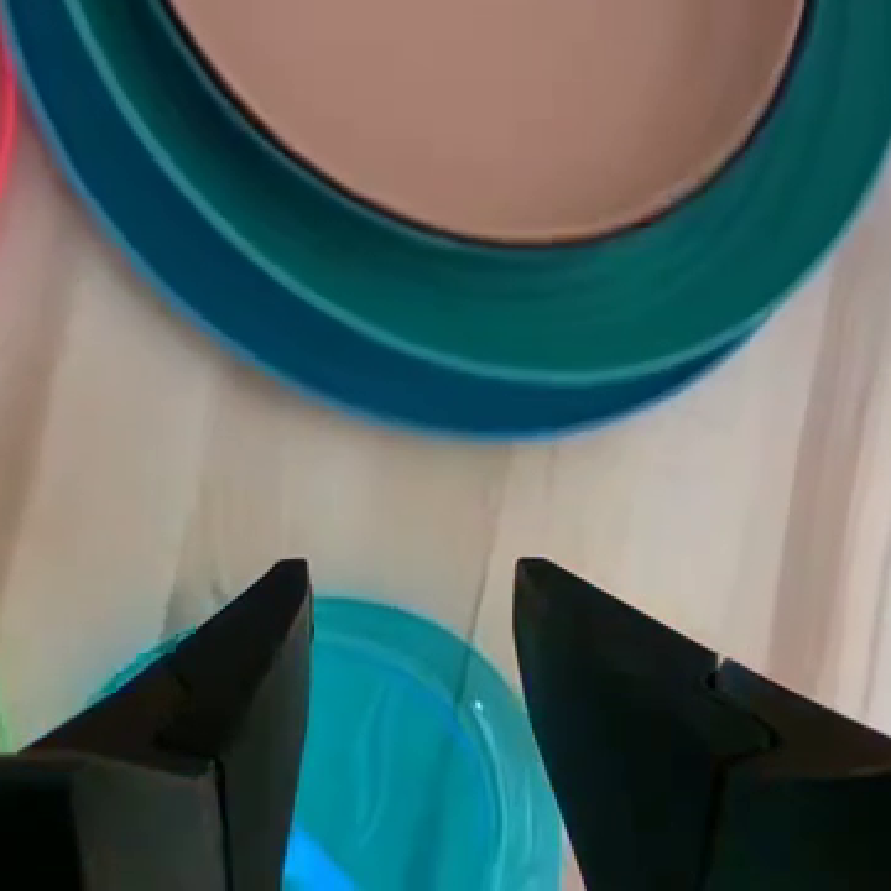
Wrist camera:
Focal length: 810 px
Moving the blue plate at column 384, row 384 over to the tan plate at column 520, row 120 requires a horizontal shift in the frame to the right.
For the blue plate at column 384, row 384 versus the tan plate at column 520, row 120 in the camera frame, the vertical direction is down.
